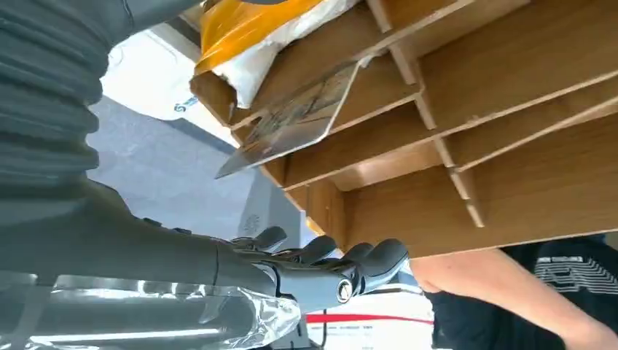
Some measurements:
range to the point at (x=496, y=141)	15.4 cm.
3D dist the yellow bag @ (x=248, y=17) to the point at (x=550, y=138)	18.9 cm.
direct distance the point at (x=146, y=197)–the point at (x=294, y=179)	264.8 cm.
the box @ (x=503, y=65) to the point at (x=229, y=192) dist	240.7 cm.
